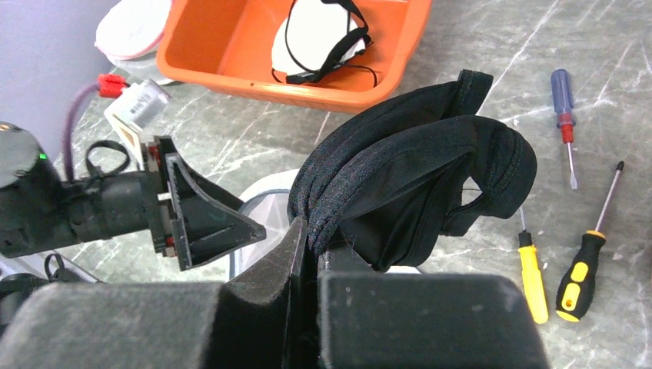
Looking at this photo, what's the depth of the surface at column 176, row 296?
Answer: ~32 mm
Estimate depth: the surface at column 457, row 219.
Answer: ~180 mm
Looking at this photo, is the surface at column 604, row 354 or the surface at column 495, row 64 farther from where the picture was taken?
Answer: The surface at column 495, row 64
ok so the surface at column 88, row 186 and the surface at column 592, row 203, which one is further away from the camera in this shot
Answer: The surface at column 592, row 203
